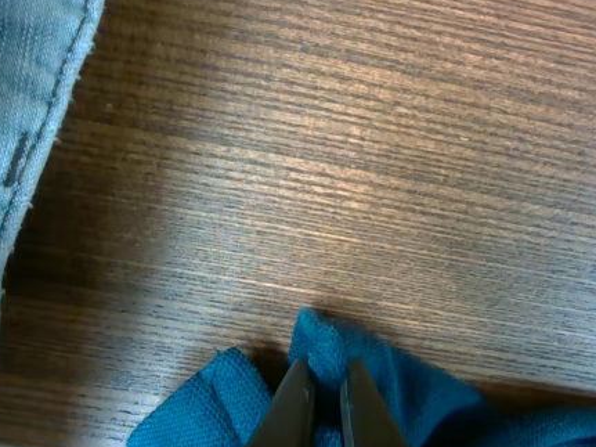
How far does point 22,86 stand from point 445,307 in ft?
0.359

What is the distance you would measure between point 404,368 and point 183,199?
0.242 ft

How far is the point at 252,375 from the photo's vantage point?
11.5 centimetres

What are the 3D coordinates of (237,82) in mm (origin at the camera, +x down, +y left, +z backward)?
(-37, 16, -118)

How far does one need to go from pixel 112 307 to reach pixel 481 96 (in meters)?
0.113

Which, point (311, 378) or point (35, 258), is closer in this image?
point (311, 378)

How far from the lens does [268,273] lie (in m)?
0.120

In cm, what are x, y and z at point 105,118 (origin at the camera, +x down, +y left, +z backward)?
(-2.7, 4.9, -12.0)

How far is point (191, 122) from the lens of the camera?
0.389 feet

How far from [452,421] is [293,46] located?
10.8 cm

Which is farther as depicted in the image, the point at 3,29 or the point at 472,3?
the point at 472,3

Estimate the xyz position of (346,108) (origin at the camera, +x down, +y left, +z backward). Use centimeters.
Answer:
(-3.0, -1.3, -11.7)

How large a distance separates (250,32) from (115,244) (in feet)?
0.215

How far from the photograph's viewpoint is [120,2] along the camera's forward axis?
11.8 cm

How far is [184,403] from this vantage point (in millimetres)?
115

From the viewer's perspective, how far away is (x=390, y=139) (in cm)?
11.7

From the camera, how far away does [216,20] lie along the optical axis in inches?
4.60

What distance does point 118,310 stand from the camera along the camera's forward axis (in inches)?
4.81

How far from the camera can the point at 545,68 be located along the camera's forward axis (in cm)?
11.4

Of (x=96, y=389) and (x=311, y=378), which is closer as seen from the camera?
(x=311, y=378)

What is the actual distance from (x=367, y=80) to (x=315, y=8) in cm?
2.3
